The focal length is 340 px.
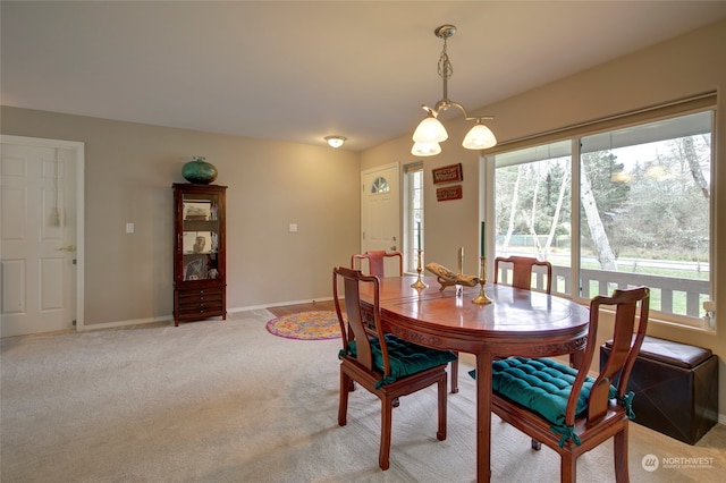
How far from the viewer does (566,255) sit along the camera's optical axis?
3.07 m

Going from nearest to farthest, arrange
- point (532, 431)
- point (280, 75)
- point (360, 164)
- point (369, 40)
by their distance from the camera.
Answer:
point (532, 431)
point (369, 40)
point (280, 75)
point (360, 164)

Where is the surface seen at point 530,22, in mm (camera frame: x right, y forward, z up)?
(1039, 2119, 1363)

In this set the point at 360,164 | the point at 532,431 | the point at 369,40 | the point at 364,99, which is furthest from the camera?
the point at 360,164

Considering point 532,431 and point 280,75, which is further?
point 280,75

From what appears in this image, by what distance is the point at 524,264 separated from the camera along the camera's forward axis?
2514 millimetres

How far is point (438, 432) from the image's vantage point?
195 cm

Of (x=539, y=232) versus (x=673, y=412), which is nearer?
(x=673, y=412)

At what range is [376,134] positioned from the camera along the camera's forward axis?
4684 millimetres

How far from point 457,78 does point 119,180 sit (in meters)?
3.96

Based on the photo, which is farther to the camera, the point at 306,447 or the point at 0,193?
the point at 0,193

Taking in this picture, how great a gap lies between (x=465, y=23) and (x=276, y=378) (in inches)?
113

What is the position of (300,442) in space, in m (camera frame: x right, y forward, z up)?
(-0.35, 1.92, -1.13)

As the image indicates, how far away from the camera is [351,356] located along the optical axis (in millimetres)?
2076

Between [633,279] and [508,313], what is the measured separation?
1.62 metres

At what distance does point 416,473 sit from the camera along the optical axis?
1675 mm

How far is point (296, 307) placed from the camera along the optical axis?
16.4ft

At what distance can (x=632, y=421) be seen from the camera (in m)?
2.20

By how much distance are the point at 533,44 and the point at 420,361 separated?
2.27m

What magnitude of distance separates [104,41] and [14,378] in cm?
267

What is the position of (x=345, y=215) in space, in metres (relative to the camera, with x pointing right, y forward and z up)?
(-0.29, 5.65, 0.42)

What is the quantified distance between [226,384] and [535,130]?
3426 mm

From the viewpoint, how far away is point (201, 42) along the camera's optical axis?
236 cm
